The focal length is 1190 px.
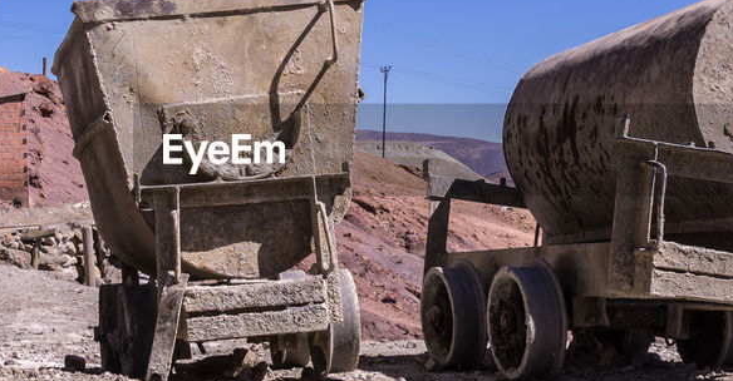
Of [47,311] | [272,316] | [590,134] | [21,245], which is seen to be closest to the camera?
[272,316]

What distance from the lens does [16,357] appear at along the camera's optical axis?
10145mm

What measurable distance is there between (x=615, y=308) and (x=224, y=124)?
3.29 meters

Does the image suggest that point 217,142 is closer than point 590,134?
Yes

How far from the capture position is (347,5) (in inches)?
313

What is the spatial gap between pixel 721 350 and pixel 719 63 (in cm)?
257

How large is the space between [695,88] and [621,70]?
1129 mm

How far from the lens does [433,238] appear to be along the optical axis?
440 inches

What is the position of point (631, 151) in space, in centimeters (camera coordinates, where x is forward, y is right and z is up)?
(774, 173, 26)

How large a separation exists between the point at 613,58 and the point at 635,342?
2604 millimetres

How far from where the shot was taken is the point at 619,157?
25.6ft

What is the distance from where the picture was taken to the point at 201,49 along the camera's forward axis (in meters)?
7.75

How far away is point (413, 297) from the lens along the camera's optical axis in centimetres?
2231

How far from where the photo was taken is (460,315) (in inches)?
392

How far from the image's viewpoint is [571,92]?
998cm

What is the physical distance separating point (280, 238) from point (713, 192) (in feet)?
10.0

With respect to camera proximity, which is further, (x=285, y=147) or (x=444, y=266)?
(x=444, y=266)

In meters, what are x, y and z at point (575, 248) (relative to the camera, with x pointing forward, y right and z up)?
(8.59, 1.51, -0.42)

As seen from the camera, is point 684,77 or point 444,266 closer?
point 684,77

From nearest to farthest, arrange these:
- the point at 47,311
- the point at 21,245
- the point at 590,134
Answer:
the point at 590,134, the point at 47,311, the point at 21,245

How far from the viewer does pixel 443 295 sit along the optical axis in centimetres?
1047

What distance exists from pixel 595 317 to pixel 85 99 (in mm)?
3952

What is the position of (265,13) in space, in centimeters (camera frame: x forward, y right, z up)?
(785, -67, 118)
